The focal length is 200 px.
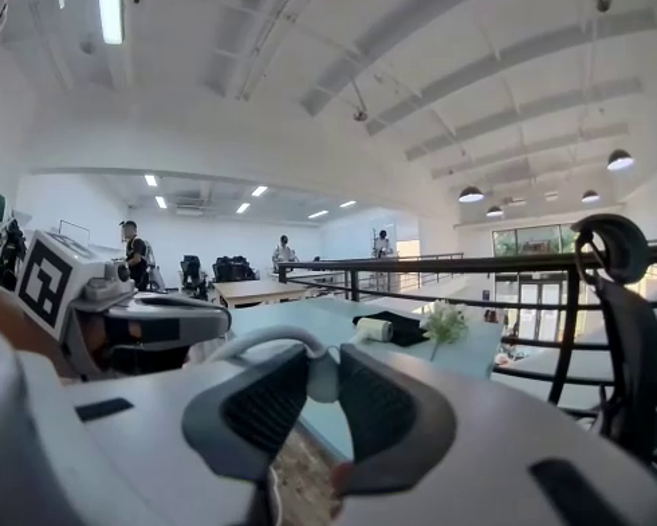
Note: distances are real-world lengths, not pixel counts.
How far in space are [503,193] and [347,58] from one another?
626.7 centimetres

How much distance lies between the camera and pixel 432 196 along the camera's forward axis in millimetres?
5478

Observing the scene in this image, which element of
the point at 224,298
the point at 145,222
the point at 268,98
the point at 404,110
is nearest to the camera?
the point at 224,298

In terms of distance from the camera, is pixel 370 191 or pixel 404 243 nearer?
pixel 370 191

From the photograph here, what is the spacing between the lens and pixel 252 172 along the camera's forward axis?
2552mm

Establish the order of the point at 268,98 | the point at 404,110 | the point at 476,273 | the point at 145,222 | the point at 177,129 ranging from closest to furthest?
1. the point at 476,273
2. the point at 177,129
3. the point at 268,98
4. the point at 404,110
5. the point at 145,222

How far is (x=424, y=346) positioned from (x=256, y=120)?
3340mm

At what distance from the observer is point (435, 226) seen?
5.60m

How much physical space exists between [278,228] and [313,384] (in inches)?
247.91

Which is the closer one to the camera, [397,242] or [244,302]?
[244,302]

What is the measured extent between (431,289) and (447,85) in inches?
189.94

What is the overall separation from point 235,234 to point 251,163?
3997 mm

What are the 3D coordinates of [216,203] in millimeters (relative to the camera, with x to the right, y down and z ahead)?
(-3553, -1838, 5759)

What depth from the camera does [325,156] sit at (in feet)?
10.66

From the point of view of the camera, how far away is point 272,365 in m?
0.08

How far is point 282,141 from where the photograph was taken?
2764mm

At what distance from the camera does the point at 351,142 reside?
360.0cm

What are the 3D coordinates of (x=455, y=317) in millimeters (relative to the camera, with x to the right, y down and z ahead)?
(464, 207, 675)

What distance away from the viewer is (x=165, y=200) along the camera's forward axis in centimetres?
490.8

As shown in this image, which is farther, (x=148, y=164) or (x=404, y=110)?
(x=404, y=110)

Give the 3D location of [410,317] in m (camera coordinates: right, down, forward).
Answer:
(0.382, 0.257, 0.904)

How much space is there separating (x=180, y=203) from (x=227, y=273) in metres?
3.92

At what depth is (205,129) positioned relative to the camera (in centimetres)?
211.9
